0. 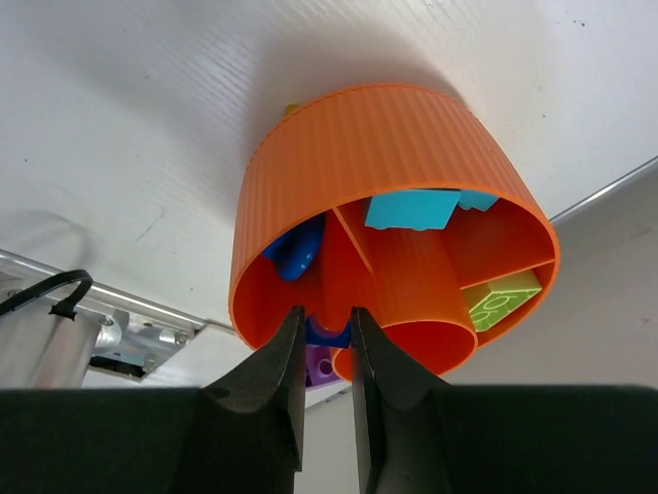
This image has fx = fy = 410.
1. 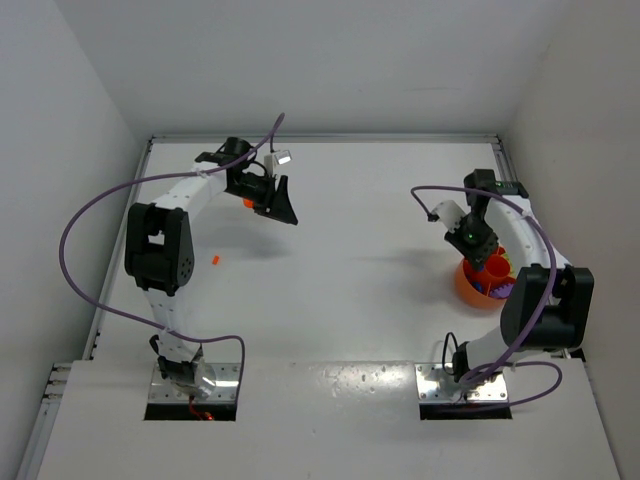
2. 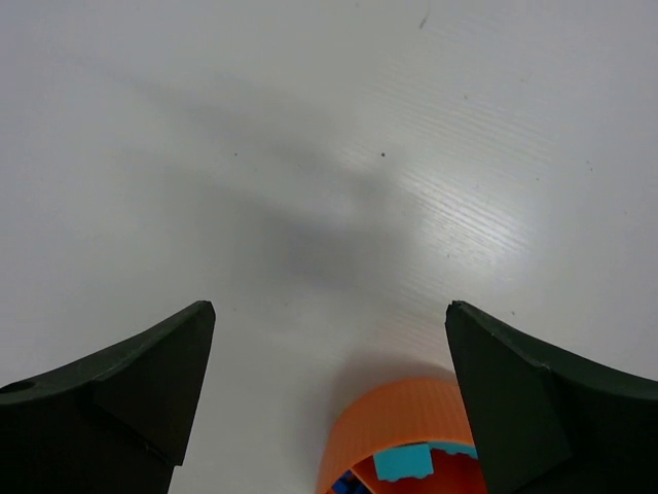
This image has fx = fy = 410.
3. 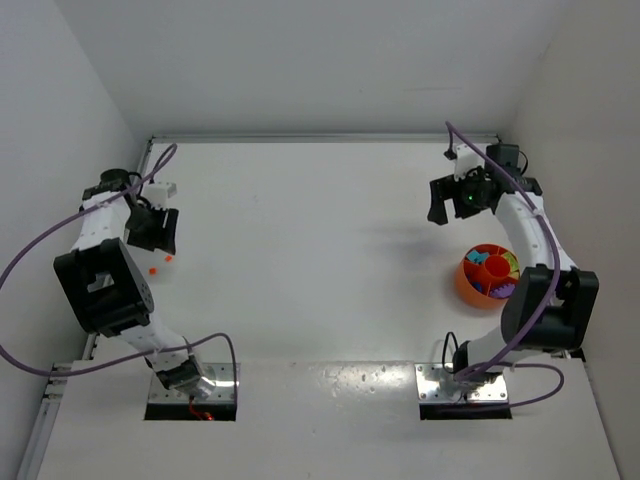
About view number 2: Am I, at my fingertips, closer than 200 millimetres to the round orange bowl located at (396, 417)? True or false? True
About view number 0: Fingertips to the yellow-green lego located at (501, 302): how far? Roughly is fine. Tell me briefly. About 98 millimetres from the yellow-green lego located at (501, 302).
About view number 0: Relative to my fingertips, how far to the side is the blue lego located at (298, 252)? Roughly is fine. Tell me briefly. 16 millimetres to the left to line up with the blue lego located at (298, 252).
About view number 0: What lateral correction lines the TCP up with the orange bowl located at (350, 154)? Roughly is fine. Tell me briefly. It comes to 8 millimetres to the right.
